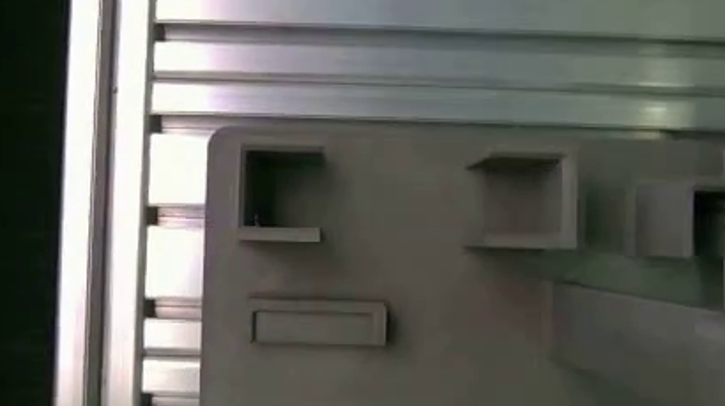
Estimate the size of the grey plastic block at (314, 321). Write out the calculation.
True size ≈ 5.5 cm
Opposite edges: (249, 320), (385, 324)
Size in pixels = √((385 - 249)² + (324 - 320)²) = 136 px
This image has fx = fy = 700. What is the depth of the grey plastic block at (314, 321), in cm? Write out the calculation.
Depth = focal length · true size / size in pixels = 700 · 5.5 / 136 = 28.3 cm
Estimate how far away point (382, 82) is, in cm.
30.6
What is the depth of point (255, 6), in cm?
30.6
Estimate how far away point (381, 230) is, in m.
0.295
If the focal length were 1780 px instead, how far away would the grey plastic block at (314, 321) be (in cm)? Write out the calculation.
Depth = focal length · true size / size in pixels = 1780 · 5.5 / 136 = 72.0 cm
